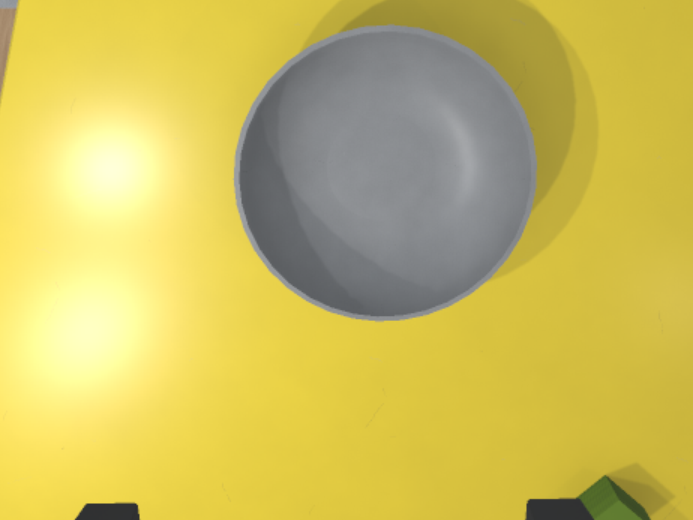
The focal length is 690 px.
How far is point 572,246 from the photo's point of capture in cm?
42.7

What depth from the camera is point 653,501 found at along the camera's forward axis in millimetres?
490

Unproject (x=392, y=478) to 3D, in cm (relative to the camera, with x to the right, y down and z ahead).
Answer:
(3.2, 15.5, 48.7)

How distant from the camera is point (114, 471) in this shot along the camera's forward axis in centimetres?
48.7

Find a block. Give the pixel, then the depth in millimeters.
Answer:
[617,511], 461 millimeters

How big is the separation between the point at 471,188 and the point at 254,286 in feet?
0.490

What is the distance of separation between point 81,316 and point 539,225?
11.75 inches

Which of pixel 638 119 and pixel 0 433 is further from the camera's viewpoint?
pixel 0 433

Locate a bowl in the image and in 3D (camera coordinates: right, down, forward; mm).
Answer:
[384, 173], at (23, -52, 408)

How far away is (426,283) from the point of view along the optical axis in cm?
41.0

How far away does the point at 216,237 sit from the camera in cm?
42.7

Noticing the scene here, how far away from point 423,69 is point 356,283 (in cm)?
13.0

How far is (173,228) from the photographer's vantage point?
425 millimetres

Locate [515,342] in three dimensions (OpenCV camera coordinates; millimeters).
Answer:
(110, 54, 449)

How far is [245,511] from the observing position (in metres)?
0.498

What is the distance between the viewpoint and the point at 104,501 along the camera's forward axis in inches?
19.54

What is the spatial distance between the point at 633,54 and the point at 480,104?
93 mm

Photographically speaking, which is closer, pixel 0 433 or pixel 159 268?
pixel 159 268

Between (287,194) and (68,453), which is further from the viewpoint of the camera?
(68,453)
